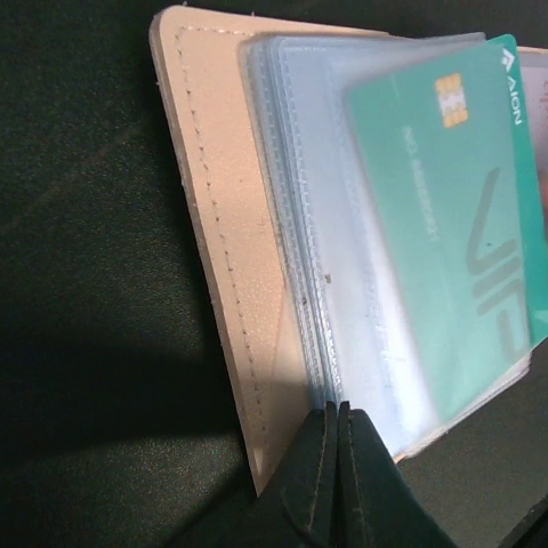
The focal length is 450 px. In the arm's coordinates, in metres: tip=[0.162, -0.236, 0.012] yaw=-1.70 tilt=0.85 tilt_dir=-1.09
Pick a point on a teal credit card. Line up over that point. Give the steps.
Teal credit card: at (441, 125)
Going straight down, the gripper lands at: (312, 423)
Error right in the picture ≈ 0.022 m
Error up in the picture ≈ 0.067 m
Picture right, in the arm's axes = (cos(yaw), sin(yaw)) = (cos(-1.70), sin(-1.70)) = (-0.129, -0.992)
Picture up, in the arm's axes = (-sin(yaw), cos(yaw)) = (0.992, -0.129)
Move = error right × picture right + error up × picture up = 0.022 × (-0.129, -0.992) + 0.067 × (0.992, -0.129) = (0.064, -0.030) m
Goal = tip + move = (0.162, -0.236) + (0.064, -0.030) = (0.226, -0.266) m
Length of the move = √(0.064² + (-0.030)²) = 0.071 m
Already lined up (within 0.02 m)? 0.071 ≥ 0.02, so no
